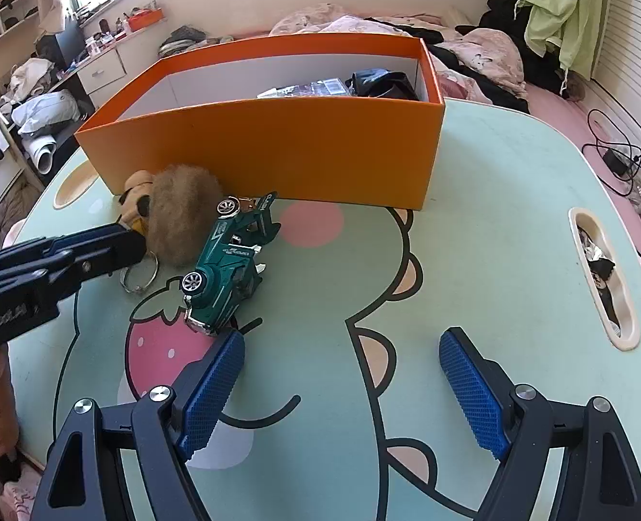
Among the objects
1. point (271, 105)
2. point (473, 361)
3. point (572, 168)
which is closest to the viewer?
point (473, 361)

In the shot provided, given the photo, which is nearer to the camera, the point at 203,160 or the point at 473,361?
the point at 473,361

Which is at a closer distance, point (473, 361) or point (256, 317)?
point (473, 361)

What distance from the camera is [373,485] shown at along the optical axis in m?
0.099

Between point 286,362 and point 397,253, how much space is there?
83 mm

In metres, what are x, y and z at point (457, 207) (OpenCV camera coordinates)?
(0.089, -0.035, 0.178)

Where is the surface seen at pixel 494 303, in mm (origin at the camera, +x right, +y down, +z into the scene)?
(92, 23, 139)

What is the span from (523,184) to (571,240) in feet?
0.191

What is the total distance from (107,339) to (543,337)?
0.250 m

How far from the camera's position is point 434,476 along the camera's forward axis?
0.097 metres

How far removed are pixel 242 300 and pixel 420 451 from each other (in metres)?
0.113

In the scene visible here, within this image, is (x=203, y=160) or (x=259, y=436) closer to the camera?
(x=259, y=436)

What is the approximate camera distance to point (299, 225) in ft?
0.581

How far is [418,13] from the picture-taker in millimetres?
673

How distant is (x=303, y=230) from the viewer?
0.175 metres

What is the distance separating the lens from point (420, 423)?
11.2 centimetres

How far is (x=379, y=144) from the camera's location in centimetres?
14.0

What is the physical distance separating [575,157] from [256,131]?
294 mm

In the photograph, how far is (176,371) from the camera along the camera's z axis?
13.1 cm

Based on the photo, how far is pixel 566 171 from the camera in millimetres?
192

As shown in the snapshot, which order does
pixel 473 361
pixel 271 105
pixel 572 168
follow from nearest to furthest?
pixel 473 361 → pixel 271 105 → pixel 572 168

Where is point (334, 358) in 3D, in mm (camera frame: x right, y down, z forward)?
(6, 45, 133)

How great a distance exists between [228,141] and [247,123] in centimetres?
1.8
